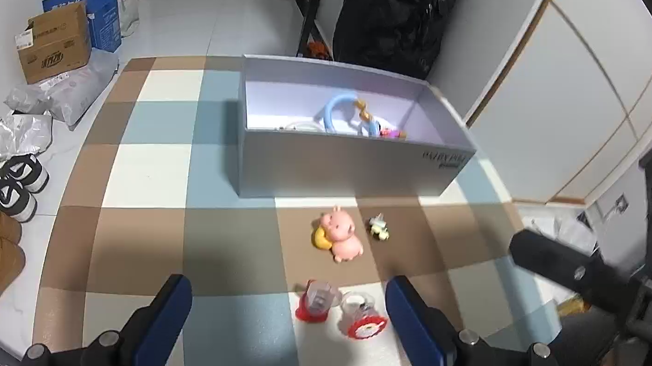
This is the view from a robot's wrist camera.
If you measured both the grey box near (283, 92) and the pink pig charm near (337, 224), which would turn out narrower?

pink pig charm

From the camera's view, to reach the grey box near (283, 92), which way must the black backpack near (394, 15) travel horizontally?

left

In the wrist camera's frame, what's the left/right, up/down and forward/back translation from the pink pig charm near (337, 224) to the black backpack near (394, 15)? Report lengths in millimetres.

right 164, up 360 and forward 232

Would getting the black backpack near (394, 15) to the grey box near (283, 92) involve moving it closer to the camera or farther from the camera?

closer

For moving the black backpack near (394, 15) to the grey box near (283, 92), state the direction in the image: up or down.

down

